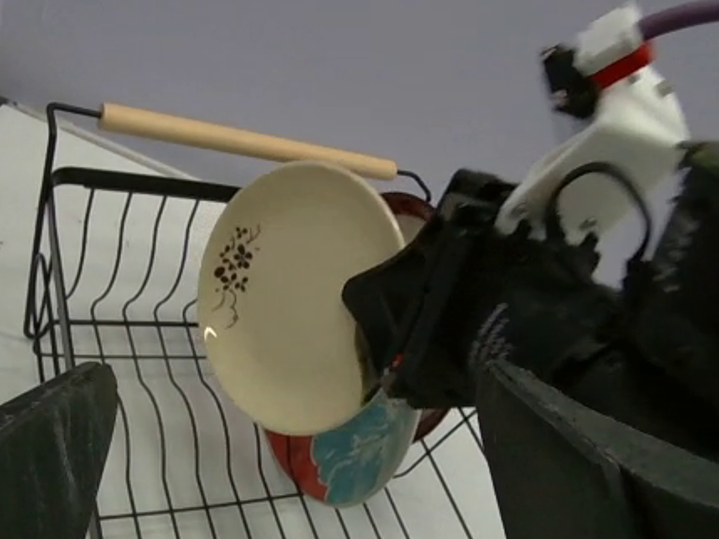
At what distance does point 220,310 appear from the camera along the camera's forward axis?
39.3cm

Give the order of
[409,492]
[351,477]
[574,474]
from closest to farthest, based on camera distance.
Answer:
[574,474]
[351,477]
[409,492]

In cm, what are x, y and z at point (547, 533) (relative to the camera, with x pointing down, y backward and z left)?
(4.4, -10.7, -3.1)

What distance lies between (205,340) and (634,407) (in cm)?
26.4

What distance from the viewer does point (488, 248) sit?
0.807 ft

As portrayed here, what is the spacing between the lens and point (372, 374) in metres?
0.341

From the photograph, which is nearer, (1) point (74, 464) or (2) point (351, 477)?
(1) point (74, 464)

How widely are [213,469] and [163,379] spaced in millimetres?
91

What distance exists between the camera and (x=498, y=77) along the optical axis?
0.689 metres

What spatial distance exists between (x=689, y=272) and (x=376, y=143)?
589 mm

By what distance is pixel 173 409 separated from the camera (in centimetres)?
50.7

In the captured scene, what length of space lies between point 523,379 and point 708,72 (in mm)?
672

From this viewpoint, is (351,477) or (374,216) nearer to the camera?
(374,216)

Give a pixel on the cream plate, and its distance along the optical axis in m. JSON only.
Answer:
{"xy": [292, 295], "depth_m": 0.373}

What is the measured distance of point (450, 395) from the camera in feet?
0.888

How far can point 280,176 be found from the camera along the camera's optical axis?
0.365 m

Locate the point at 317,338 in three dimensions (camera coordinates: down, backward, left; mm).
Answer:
(39, -362, 24)

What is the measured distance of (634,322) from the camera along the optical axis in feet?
0.621
